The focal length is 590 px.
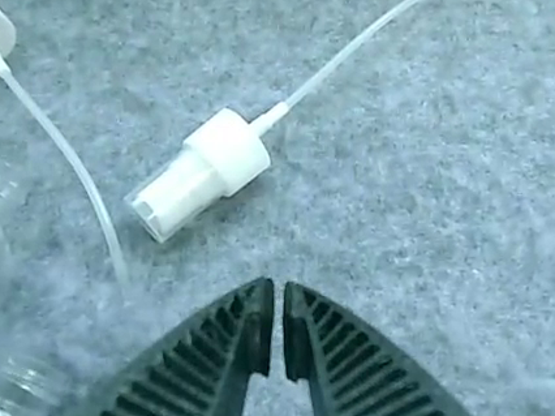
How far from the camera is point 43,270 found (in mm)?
178

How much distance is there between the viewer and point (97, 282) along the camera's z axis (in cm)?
17.5

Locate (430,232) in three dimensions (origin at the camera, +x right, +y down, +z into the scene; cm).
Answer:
(4.7, 0.8, 17.9)

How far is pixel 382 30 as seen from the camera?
0.217 metres

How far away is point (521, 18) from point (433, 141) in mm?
70

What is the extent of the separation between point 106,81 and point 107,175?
0.126 ft

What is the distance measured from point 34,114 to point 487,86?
156 mm

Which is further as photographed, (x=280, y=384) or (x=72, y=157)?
(x=72, y=157)

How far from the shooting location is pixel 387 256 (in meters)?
0.176

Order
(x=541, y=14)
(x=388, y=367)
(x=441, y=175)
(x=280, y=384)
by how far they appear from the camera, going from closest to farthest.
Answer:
(x=388, y=367)
(x=280, y=384)
(x=441, y=175)
(x=541, y=14)

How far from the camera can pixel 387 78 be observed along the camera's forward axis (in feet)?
0.678

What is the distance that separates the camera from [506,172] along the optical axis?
188mm

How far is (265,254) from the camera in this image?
177 mm

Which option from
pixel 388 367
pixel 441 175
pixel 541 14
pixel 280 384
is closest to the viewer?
pixel 388 367

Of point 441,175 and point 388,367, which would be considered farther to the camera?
point 441,175

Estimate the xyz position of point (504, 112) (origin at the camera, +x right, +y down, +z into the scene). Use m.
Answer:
(0.079, -0.033, 0.198)

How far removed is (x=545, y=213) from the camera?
18.1cm

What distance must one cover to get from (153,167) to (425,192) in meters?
0.088

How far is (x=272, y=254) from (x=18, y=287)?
0.073m

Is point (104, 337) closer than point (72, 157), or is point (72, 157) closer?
point (104, 337)

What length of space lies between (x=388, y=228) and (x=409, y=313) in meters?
0.027

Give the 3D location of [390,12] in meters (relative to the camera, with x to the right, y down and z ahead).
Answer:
(0.043, -0.074, 0.218)

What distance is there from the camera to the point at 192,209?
17.4cm
